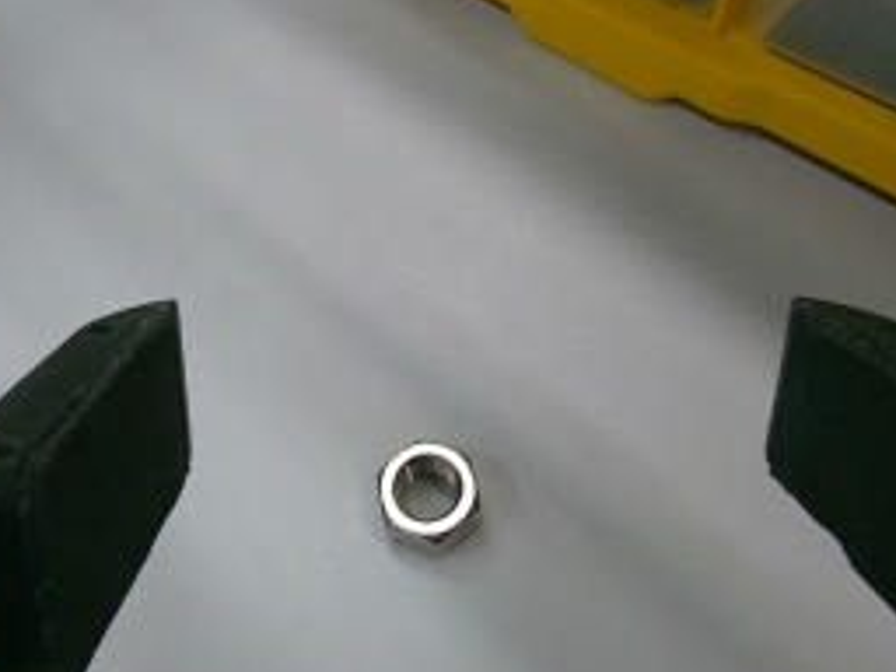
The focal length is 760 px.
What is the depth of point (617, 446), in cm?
17.1
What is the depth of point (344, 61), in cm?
25.3
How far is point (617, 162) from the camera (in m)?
0.219
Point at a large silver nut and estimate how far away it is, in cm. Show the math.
Pixel: (425, 460)
Endpoints: (428, 442), (428, 551)
Size in pixels = 551 - 442 = 109 px
Real size ~ 2.3 cm
Depth = focal length * real size / size in pixels = 760 * 2.3 / 109 = 16.0 cm
